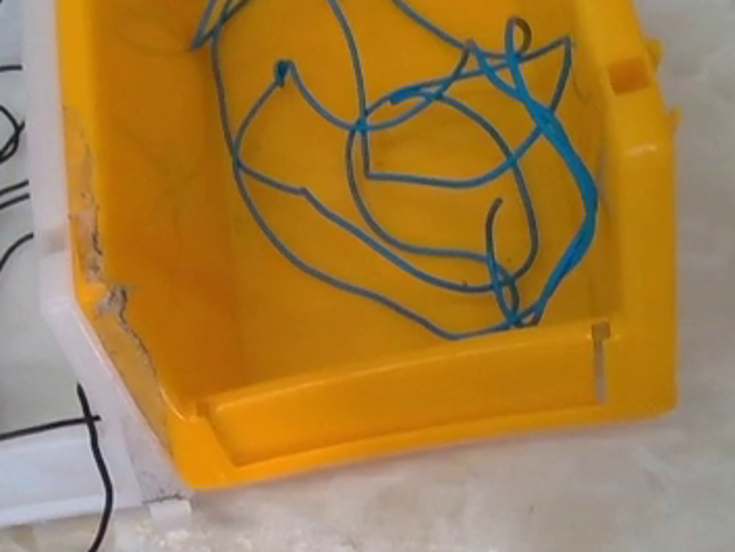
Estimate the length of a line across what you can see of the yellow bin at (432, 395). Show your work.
Actual span ≈ 13.6 cm
Edge pixels: (32, 183), (673, 158)
Span in the image = √((673 − 32)² + (183 − 158)²) = 641 px
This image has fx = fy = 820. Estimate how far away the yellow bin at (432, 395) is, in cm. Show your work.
Depth = focal length × actual span / span in the image = 820 × 13.6 / 641 = 17.4 cm
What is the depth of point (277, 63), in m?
0.253
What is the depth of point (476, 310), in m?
0.224
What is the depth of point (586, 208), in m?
0.165
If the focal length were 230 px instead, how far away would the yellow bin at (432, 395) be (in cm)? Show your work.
Depth = focal length × actual span / span in the image = 230 × 13.6 / 641 = 4.9 cm
